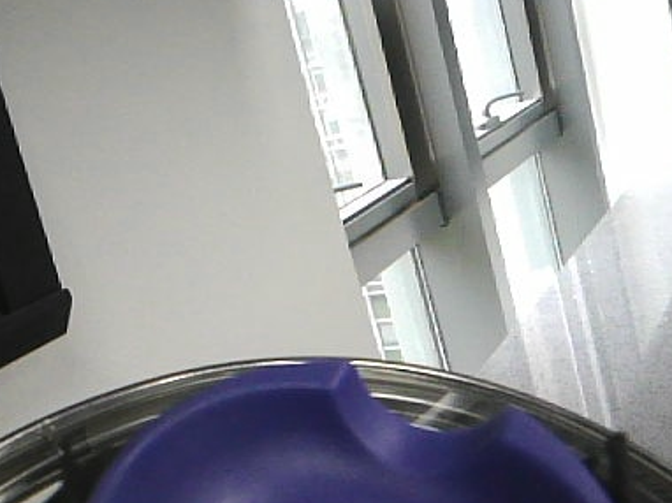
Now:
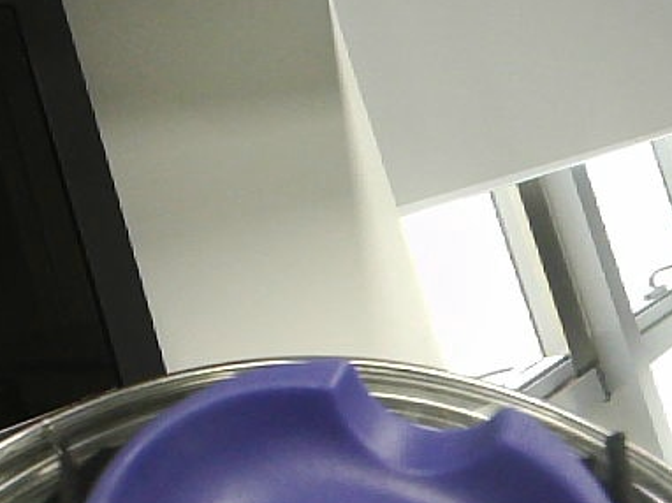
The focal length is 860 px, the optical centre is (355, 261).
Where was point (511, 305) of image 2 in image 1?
[355, 122]
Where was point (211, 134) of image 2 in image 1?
out of view
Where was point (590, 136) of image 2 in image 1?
out of view
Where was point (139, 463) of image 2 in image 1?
on the gripper
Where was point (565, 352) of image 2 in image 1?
[408, 174]
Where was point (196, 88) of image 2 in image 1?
out of view
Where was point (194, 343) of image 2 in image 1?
[25, 72]
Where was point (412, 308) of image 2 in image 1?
[288, 74]
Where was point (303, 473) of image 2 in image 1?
moved
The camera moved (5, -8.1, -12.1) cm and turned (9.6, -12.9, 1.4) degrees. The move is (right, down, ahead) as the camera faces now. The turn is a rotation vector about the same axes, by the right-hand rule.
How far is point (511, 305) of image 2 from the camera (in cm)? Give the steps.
Match in image 1: (355, 122)
Lens distortion: small
Corrected for the turn = (355, 122) rotated by (-9.6, 12.9, -1.4) degrees = (549, 264)
Parallax in y = 264 - 305 = -41 px
Pixels from centre = 264 - 261 = 3 px
Depth = (focal length * move down - pixels from centre * move ahead) / parallax = (860 * (-8.1) - 3 * (-12.1)) / (-41) = (-6966 - (-36.3)) / (-41) = -6929.7 / (-41) = 169.0 cm
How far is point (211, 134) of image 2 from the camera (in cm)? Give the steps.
Match in image 1: out of view, so can't triangulate
Estimated depth: about 70.9 cm
